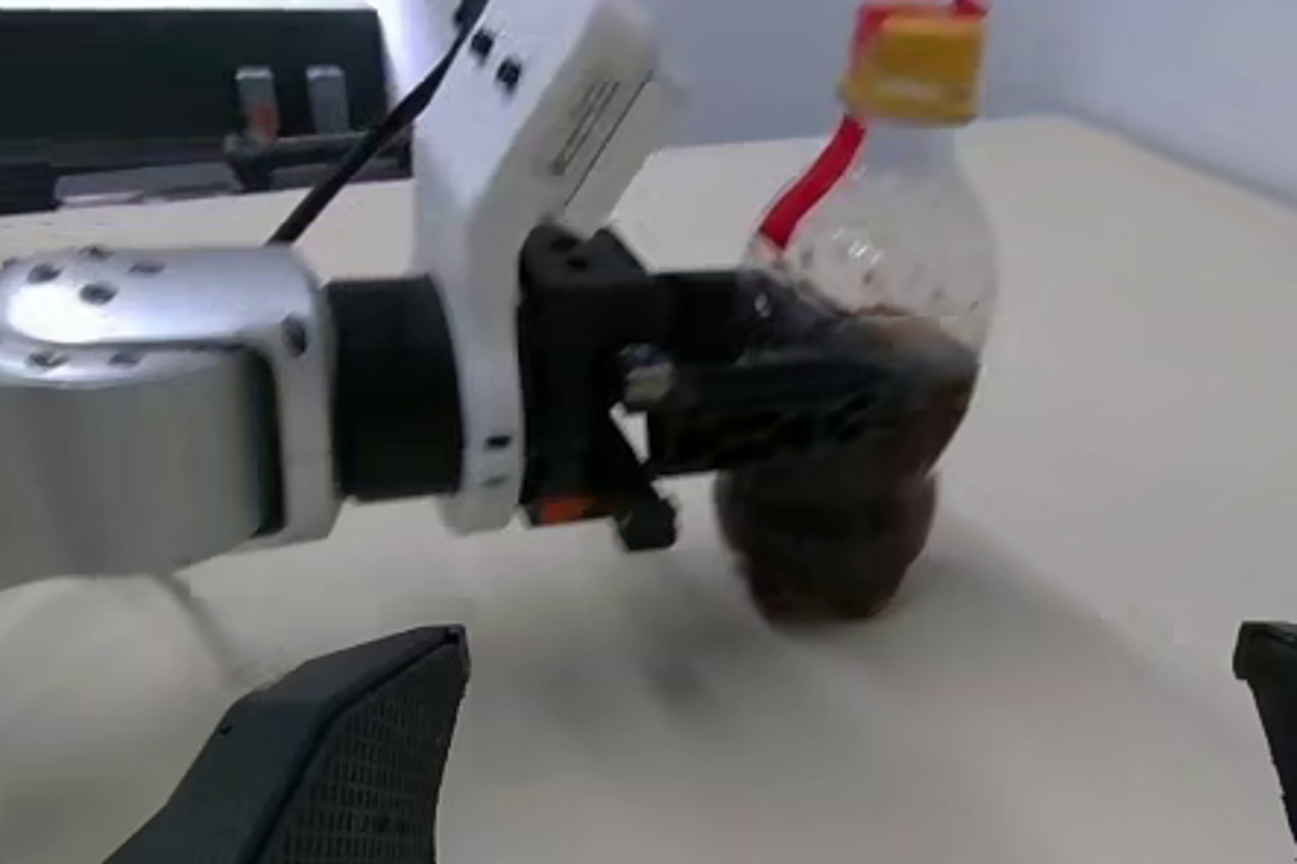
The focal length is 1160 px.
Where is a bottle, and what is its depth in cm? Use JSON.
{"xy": [879, 229], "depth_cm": 26.7}
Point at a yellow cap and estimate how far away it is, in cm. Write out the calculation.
Position in the image: (917, 51)
Edges: (853, 50), (982, 63)
Span in the image = sqrt((982 - 853)^2 + (63 - 50)^2) = 130 px
Actual span ≈ 2.8 cm
Depth = focal length * actual span / span in the image = 1160 * 2.8 / 130 = 25.0 cm
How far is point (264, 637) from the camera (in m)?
0.31
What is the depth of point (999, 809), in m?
0.27
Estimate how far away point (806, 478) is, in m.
0.29
